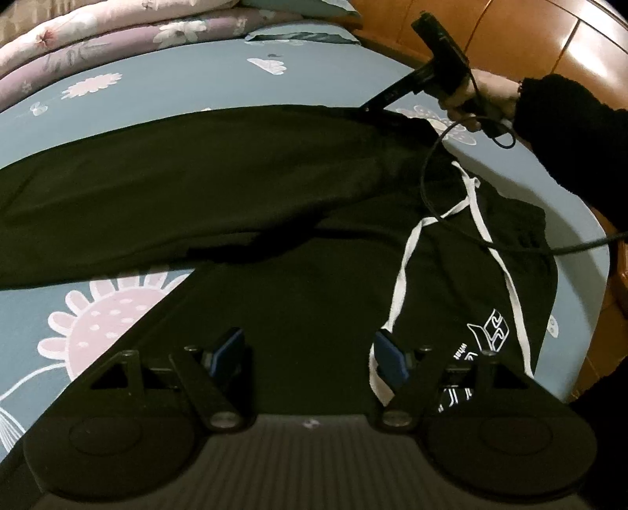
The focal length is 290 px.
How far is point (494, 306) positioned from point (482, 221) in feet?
0.36

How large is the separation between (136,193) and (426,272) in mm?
277

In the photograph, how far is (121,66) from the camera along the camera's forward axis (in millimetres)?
493

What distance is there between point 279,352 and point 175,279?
9.6 cm

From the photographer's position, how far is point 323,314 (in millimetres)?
195

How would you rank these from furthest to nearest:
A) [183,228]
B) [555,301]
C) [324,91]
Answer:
[324,91] → [555,301] → [183,228]

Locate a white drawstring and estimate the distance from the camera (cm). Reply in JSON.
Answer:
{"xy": [401, 280], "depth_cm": 22.3}

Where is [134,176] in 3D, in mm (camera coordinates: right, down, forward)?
(-185, -94, 255)

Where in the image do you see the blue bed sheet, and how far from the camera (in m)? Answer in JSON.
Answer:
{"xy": [176, 86], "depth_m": 0.409}

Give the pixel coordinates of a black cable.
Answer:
(423, 186)

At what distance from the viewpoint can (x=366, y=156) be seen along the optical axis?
31.6 centimetres

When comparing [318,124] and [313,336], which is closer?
[313,336]

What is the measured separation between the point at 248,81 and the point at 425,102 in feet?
1.28

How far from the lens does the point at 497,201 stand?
313 mm

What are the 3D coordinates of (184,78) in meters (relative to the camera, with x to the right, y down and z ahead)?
(-0.244, -0.359, 0.436)

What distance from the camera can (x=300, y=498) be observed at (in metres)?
0.04

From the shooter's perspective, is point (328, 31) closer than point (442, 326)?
No

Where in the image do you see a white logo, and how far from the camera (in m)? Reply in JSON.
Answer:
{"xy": [490, 337], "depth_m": 0.191}

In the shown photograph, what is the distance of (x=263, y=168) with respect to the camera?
0.28m

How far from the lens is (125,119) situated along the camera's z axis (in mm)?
328

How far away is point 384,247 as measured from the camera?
0.24 metres
